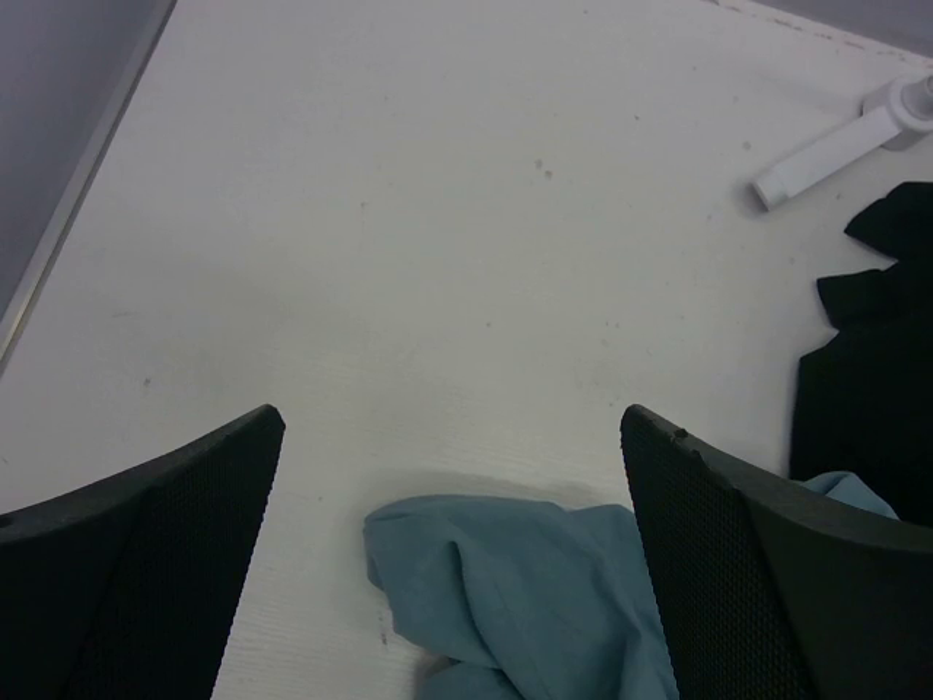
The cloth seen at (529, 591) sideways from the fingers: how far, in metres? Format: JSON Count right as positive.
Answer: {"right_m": 0.037}
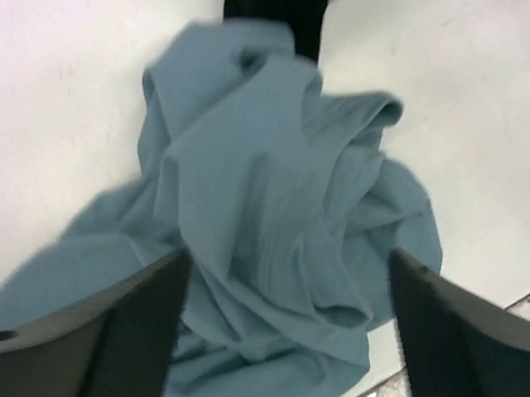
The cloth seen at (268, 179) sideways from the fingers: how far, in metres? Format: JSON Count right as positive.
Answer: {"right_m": -0.012}
